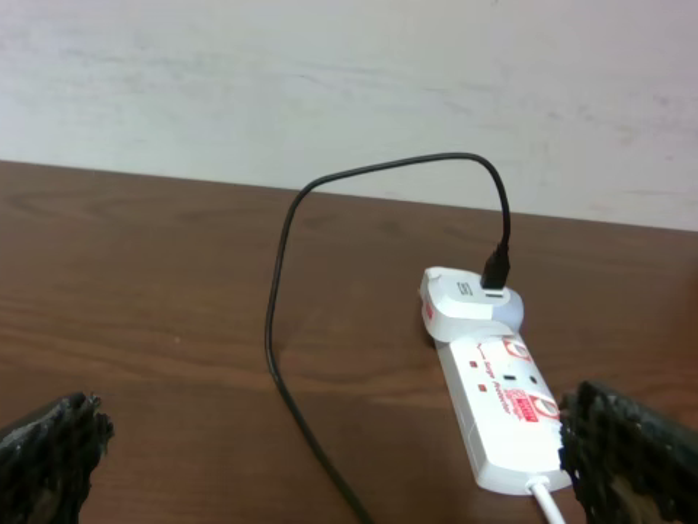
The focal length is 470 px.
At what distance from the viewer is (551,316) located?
442 mm

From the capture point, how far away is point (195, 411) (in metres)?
0.30

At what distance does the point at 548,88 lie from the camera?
0.57 meters

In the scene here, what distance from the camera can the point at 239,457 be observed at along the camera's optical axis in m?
0.27

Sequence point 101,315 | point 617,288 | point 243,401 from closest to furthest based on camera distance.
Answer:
point 243,401, point 101,315, point 617,288

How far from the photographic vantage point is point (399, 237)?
0.53m

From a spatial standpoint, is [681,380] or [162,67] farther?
[162,67]

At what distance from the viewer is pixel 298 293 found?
42.0 cm

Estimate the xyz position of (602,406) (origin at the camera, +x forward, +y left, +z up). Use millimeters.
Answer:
(84, -44, -25)

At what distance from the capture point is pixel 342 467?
277 mm

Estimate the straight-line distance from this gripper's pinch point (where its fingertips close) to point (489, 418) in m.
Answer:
0.23

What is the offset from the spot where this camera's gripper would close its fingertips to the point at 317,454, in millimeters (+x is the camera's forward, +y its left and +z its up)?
(185, 13, -80)

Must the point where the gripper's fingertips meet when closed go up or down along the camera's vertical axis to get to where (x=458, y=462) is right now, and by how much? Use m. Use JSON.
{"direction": "down", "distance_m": 0.088}

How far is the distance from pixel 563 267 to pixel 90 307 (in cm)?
46.5

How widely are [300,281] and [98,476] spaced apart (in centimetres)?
34.8

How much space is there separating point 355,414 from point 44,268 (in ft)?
1.00

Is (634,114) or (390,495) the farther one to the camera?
(634,114)

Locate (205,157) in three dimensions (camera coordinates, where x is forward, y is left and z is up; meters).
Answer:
(0.596, 0.185, 0.134)

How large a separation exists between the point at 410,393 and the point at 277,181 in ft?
1.22

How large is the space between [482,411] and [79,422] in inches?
10.30

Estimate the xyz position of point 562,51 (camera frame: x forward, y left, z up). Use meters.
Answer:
(0.550, -0.243, 0.241)

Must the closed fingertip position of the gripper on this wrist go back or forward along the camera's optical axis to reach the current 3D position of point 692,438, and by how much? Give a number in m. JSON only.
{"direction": "back", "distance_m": 0.026}

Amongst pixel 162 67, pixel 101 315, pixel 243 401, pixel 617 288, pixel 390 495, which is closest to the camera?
pixel 390 495

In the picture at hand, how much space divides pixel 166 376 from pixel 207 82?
0.38 m

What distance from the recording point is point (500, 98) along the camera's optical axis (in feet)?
1.88

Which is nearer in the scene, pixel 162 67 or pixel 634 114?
pixel 162 67

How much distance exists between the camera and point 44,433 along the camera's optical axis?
7.5 cm
